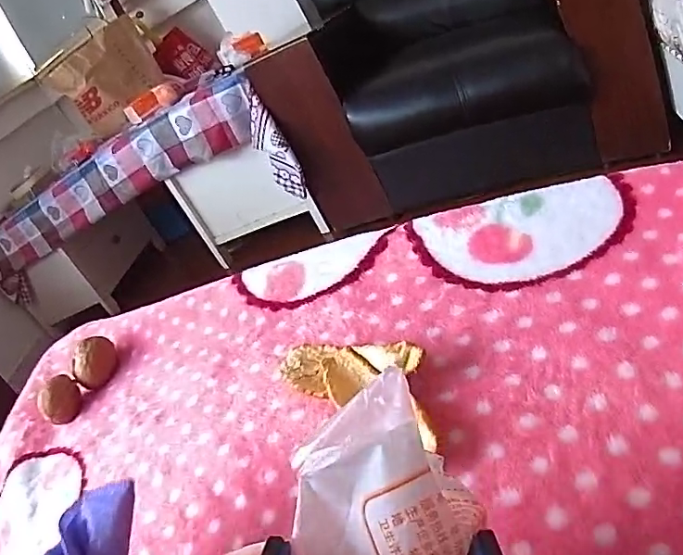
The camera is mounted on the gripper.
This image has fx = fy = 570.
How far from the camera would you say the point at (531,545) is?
~0.5 ft

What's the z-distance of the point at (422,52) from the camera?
~4.6 ft

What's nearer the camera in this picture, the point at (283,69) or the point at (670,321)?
the point at (670,321)

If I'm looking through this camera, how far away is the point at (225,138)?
~4.8 ft

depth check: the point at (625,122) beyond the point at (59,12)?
no

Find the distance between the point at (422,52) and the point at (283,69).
~1.2 ft

